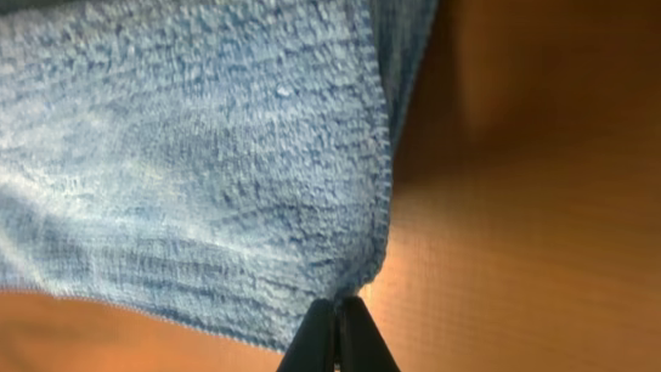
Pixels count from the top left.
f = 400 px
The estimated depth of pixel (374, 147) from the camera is 10.8 cm.
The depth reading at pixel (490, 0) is 9.1 cm.
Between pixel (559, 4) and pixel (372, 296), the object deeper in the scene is pixel (372, 296).
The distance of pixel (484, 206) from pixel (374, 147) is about 3.5 cm.
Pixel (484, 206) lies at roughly 11.1 cm from the camera.
